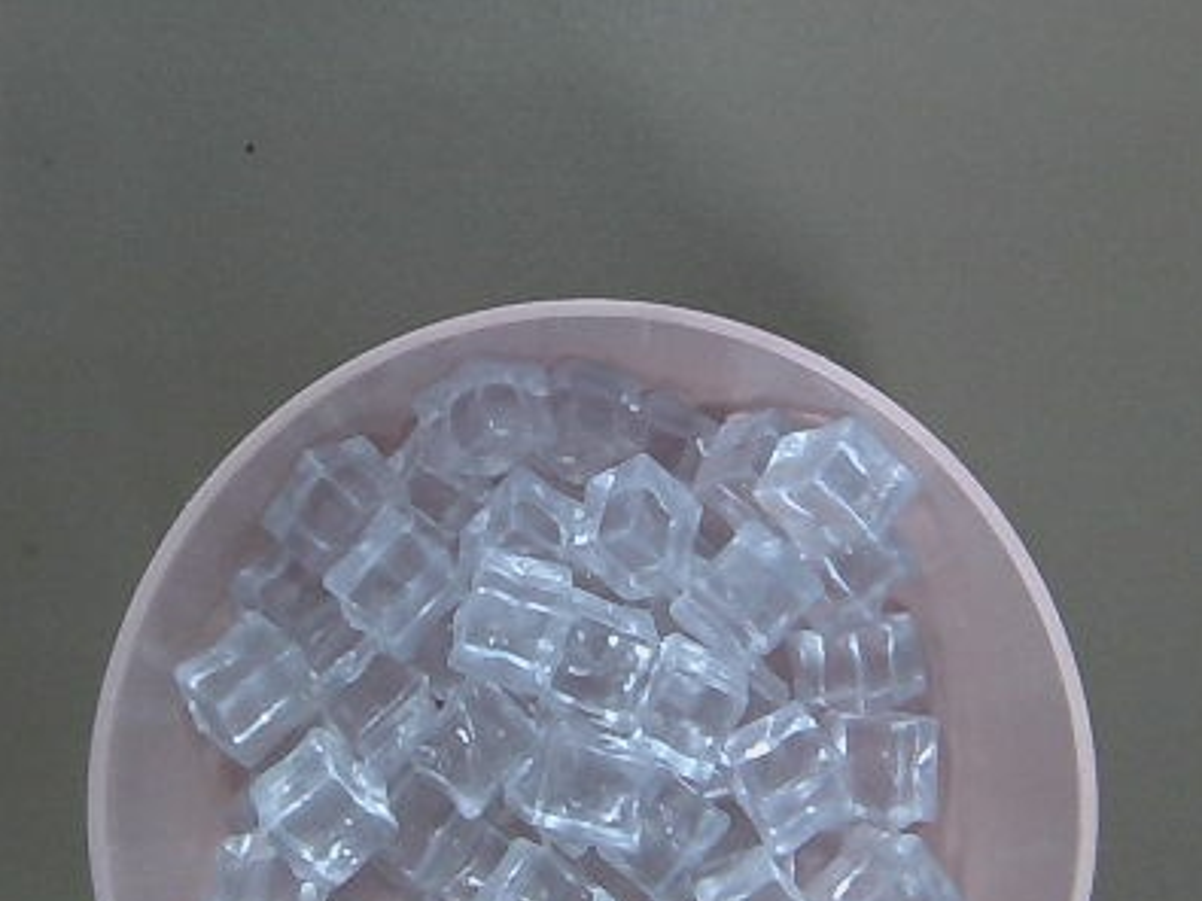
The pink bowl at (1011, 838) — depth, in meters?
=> Somewhere near 0.301 m.
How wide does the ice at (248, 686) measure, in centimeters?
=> Looks like 2.7 cm.
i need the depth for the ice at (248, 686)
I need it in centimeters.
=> 31.3 cm, roughly.
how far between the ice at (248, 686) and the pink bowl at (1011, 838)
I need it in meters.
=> Estimated: 0.168 m.
